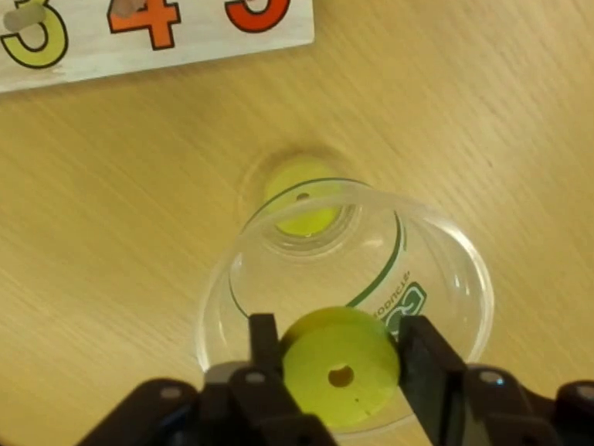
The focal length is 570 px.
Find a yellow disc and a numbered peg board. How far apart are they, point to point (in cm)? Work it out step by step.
Yellow disc: pixel (339, 360), depth: about 16.1 cm
Numbered peg board: pixel (191, 28), depth: about 22.8 cm
Offset in the image plane: about 13.2 cm
Depth offset = 22.8 - 16.1 = 6.7 cm
Distance = sqrt(offset in the image plane^2 + depth offset^2) = sqrt(13.2^2 + 6.7^2) = 14.8 cm
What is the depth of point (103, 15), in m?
0.23
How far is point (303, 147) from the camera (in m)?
0.27
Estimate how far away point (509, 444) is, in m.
0.10
